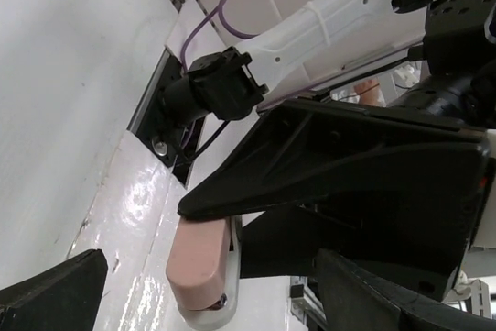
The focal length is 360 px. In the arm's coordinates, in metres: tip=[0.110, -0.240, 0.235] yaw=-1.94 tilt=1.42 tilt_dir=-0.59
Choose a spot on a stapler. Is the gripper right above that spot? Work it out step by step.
Stapler: pixel (201, 267)
Going straight down, the gripper lands at: (210, 256)
Offset right in the image ≈ -0.007 m
Offset up in the image ≈ -0.006 m
Image right, in the arm's axes = (cos(yaw), sin(yaw)) = (cos(-1.94), sin(-1.94)) = (-0.361, -0.933)
Image up, in the arm's axes = (-sin(yaw), cos(yaw)) = (0.933, -0.361)
Move = offset right × image right + offset up × image up = -0.007 × (-0.361, -0.933) + (-0.006) × (0.933, -0.361) = (-0.003, 0.009) m
Target = tip + move = (0.110, -0.240) + (-0.003, 0.009) = (0.107, -0.231) m
Distance to move = √((-0.003)² + 0.009²) = 0.009 m
Lined up (within 0.02 m)? 0.009 < 0.02, so yes
